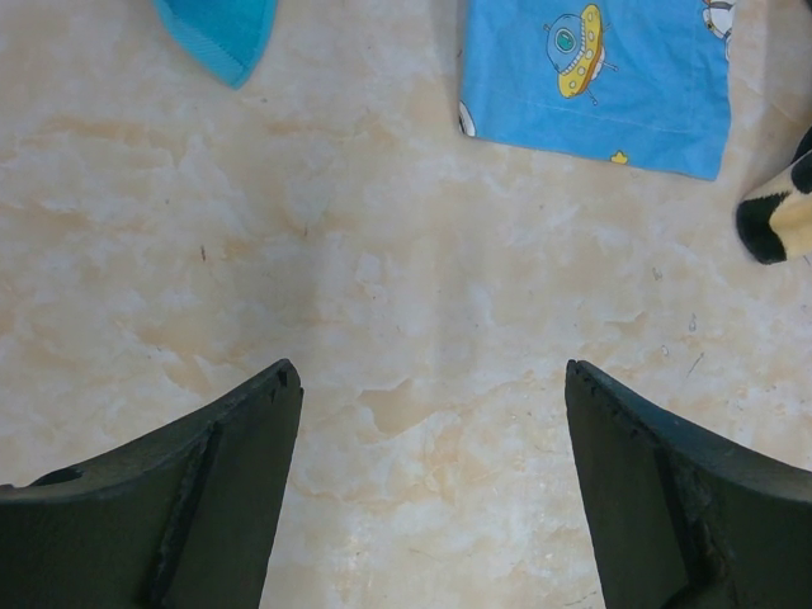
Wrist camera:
From the tips of the fingers, how far is it to the towel at (595, 75)? I need it in centimetres. Round it. Reply in plain English.
Answer: Right now, the towel at (595, 75) is 26 centimetres from the gripper tips.
